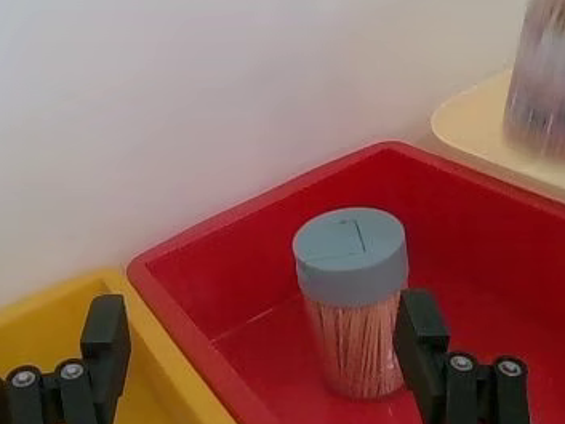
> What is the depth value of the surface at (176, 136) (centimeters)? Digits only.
33.9
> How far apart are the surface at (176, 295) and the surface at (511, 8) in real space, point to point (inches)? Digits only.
12.1
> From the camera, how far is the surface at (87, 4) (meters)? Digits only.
0.296
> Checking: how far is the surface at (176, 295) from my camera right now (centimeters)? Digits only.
34.5
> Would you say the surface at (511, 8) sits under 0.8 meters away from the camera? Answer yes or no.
Yes
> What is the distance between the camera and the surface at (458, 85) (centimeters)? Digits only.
44.9
